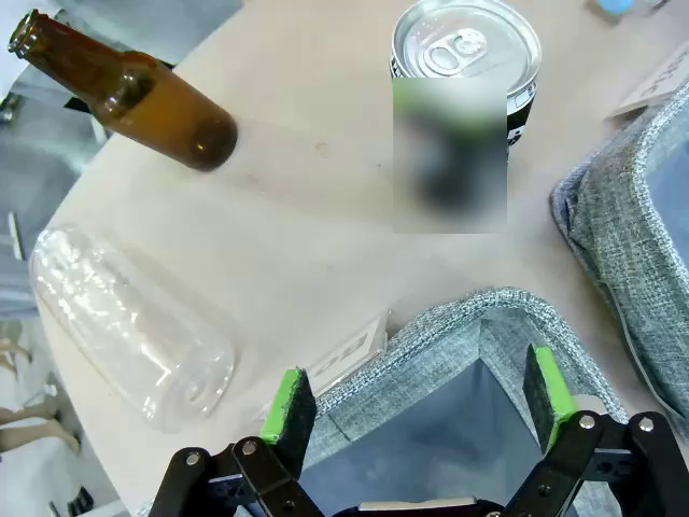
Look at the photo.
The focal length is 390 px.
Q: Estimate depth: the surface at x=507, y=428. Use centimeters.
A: 21.1
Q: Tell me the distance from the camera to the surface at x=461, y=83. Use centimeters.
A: 12.0
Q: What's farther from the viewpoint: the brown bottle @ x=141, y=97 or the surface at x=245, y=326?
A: surface at x=245, y=326
